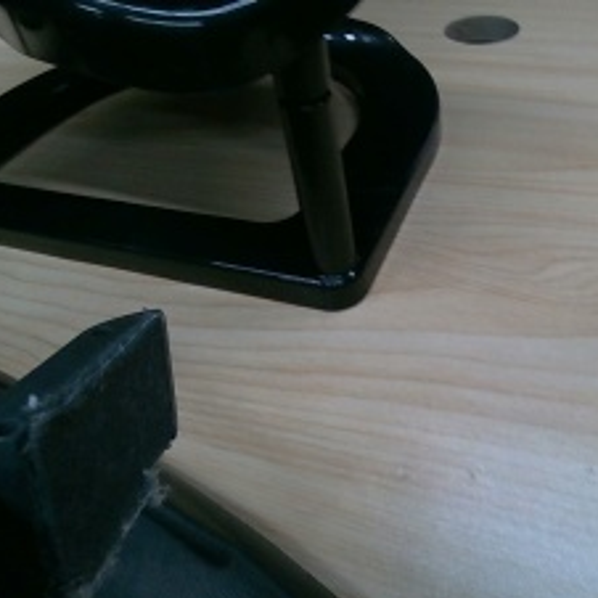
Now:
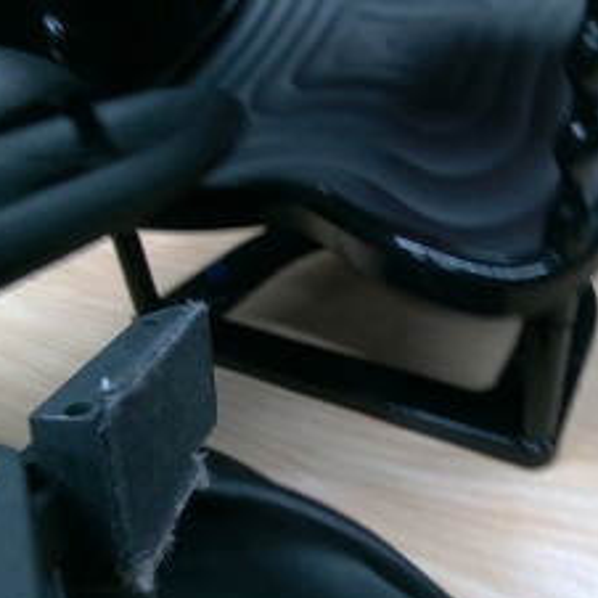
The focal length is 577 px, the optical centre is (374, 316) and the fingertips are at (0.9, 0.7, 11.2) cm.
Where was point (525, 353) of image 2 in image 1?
[292, 155]
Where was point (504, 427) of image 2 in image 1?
[297, 263]
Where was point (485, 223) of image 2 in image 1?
out of view
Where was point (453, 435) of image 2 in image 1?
[239, 282]
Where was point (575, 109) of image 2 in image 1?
out of view
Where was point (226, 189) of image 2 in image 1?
out of view
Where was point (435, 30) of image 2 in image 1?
out of view
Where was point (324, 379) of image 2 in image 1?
[89, 236]
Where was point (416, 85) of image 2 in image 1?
out of view
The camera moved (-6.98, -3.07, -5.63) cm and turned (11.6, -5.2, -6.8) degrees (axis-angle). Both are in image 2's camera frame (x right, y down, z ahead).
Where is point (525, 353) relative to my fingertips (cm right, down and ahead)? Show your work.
In image 1: (292, 155)
Lens distortion: small
Corrected for the turn = (292, 155) rotated by (-11.6, 5.2, 6.8) degrees = (359, 271)
Disparity in x = 359 - 525 = -166 px
Pixels from centre = 359 - 374 = -15 px
Depth = (focal length * move right - pixels from centre * move ahead) / disparity = (577 * (-6.98) - (-15) * (-5.63)) / (-166) = (-4027.46 - 84.45) / (-166) = -4111.91 / (-166) = 24.8 cm
Right of the camera = (x - centre x) * depth / focal length = (525 - 374) * 24.8 / 577 = 6.5 cm
Down from the camera = (y - centre y) * depth / focal length = (353 - 316) * 24.8 / 577 = 1.6 cm
From the fingertips = (right, down, depth) - fingertips = (6.5, 1.6, 24.8) - (0.9, 0.7, 11.2) = (5.6, 0.9, 13.6) cm
Would the fingertips close on that exact spot? no
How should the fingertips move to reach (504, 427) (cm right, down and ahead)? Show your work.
In image 1: (297, 263)
Lens distortion: small
Corrected for the turn = (297, 263) rotated by (-11.6, 5.2, 6.8) degrees = (350, 374)
Disparity in x = 350 - 504 = -154 px
Pixels from centre = 350 - 374 = -24 px
Depth = (focal length * move right - pixels from centre * move ahead) / disparity = (577 * (-6.98) - (-24) * (-5.63)) / (-154) = (-4027.46 - 135.12) / (-154) = -4162.58 / (-154) = 27.0 cm
Right of the camera = (x - centre x) * depth / focal length = (504 - 374) * 27.0 / 577 = 6.1 cm
Down from the camera = (y - centre y) * depth / focal length = (427 - 316) * 27.0 / 577 = 5.2 cm
From the fingertips = (right, down, depth) - fingertips = (6.1, 5.2, 27.0) - (0.9, 0.7, 11.2) = (5.2, 4.5, 15.8) cm
Would the fingertips close on that exact spot? no
